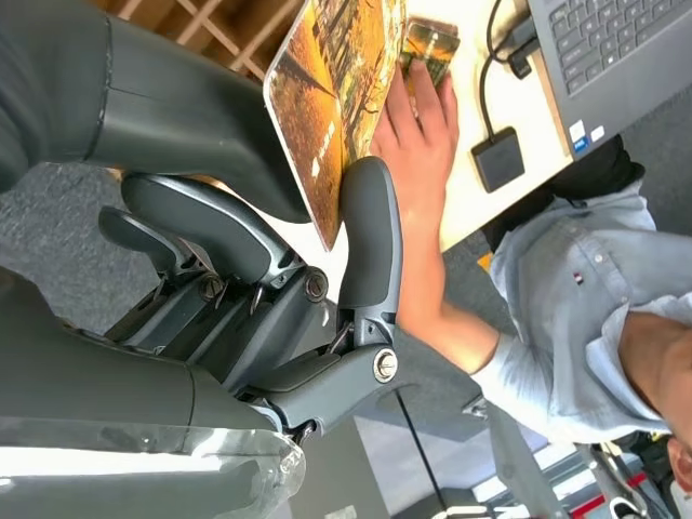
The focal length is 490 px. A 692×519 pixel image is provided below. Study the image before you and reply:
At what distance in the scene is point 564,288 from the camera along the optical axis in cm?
63.3

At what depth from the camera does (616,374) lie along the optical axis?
53.6cm

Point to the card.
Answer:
(341, 103)

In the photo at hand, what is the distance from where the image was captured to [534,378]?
1.956 feet

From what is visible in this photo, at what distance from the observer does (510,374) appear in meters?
0.597
